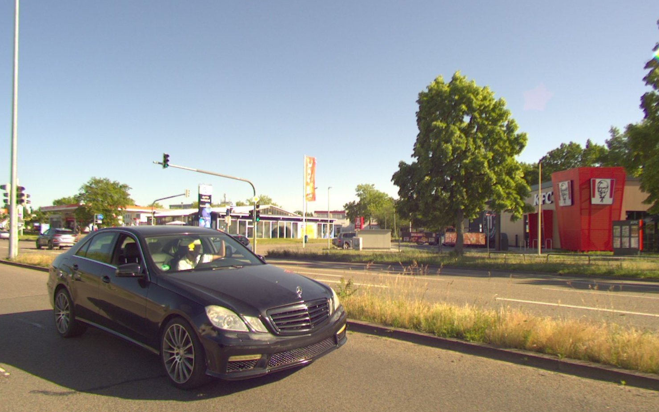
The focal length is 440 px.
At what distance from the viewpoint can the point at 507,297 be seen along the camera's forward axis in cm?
1011

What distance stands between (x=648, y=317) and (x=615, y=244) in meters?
27.1

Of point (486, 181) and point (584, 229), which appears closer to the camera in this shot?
point (486, 181)

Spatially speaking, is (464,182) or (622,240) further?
(622,240)

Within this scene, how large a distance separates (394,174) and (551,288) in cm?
1754

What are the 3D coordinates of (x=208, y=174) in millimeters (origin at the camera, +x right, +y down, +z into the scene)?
(-7970, -2018, 29120)

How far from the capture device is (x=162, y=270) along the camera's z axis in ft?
16.9

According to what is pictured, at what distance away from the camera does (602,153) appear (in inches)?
2536

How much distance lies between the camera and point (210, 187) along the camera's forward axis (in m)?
64.6

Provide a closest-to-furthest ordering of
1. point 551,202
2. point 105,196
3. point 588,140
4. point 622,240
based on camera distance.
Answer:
point 622,240
point 551,202
point 105,196
point 588,140

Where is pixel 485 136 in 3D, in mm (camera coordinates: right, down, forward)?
(9031, -3920, 26180)

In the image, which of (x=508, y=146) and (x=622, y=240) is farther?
(x=622, y=240)

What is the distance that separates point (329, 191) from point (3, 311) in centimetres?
3832

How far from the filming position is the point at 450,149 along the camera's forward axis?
82.6ft

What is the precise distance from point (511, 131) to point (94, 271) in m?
25.4

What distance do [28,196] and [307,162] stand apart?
27617 millimetres

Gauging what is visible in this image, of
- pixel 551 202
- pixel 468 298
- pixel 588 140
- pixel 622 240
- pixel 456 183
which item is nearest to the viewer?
pixel 468 298

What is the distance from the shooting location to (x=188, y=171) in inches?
1102

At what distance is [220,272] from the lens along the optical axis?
5.40m

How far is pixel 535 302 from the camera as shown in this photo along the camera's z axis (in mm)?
9305

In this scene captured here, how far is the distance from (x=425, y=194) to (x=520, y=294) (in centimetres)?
1551

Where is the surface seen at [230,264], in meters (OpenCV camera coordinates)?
(-1.37, 0.78, 6.06)

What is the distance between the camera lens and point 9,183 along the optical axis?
62.8 ft
